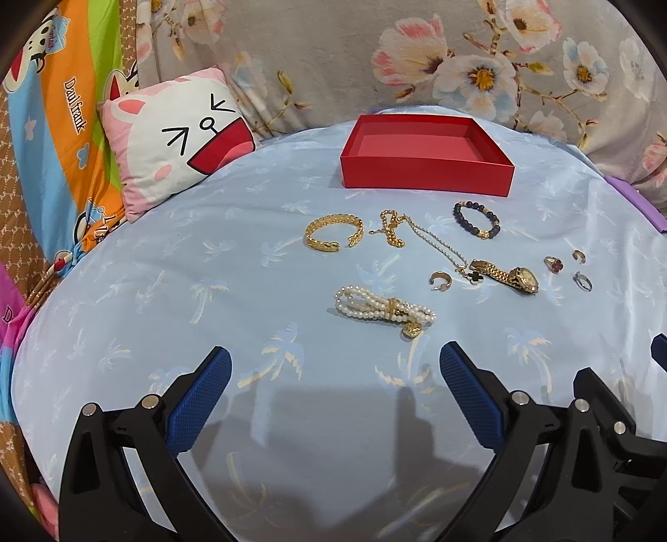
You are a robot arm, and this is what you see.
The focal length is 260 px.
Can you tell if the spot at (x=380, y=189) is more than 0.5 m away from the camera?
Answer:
no
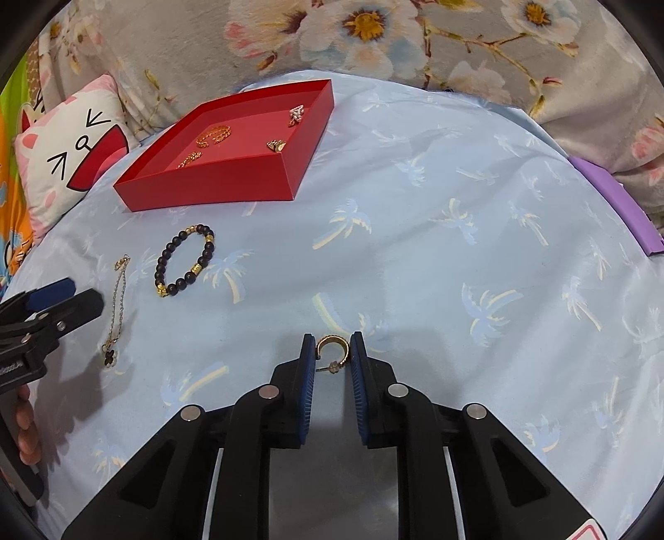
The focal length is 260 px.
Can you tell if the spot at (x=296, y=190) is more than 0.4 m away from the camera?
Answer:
no
